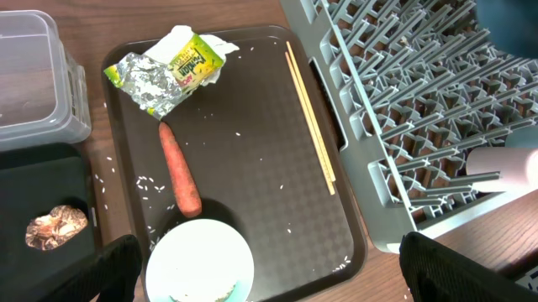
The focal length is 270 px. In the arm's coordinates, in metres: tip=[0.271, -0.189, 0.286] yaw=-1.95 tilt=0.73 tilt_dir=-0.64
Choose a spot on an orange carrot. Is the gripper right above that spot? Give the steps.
Orange carrot: pixel (186, 192)
Spot straight below the gripper: (223, 227)
Offset right in the picture ≈ -0.047 m
Offset up in the picture ≈ 0.043 m
Picture right, in the arm's axes = (cos(yaw), sin(yaw)) = (cos(-1.95), sin(-1.95)) = (-0.370, -0.929)
Picture up, in the arm's axes = (-sin(yaw), cos(yaw)) = (0.929, -0.370)
Move = offset right × picture right + offset up × picture up = -0.047 × (-0.370, -0.929) + 0.043 × (0.929, -0.370) = (0.057, 0.028) m
Target = tip + move = (0.271, -0.189) + (0.057, 0.028) = (0.328, -0.161) m
Length of the move = √(0.057² + 0.028²) = 0.064 m
Lined up (within 0.02 m)? 0.064 ≥ 0.02, so no
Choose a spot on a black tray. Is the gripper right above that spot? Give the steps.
Black tray: pixel (241, 166)
Spot straight below the gripper: (223, 227)
Offset right in the picture ≈ 0.026 m
Offset up in the picture ≈ 0.084 m
Picture right, in the arm's axes = (cos(yaw), sin(yaw)) = (cos(-1.95), sin(-1.95)) = (-0.370, -0.929)
Picture up, in the arm's axes = (-sin(yaw), cos(yaw)) = (0.929, -0.370)
Move = offset right × picture right + offset up × picture up = 0.026 × (-0.370, -0.929) + 0.084 × (0.929, -0.370) = (0.068, -0.055) m
Target = tip + move = (0.271, -0.189) + (0.068, -0.055) = (0.339, -0.244) m
Length of the move = √(0.068² + (-0.055)²) = 0.087 m
Lined up (within 0.02 m)? 0.087 ≥ 0.02, so no
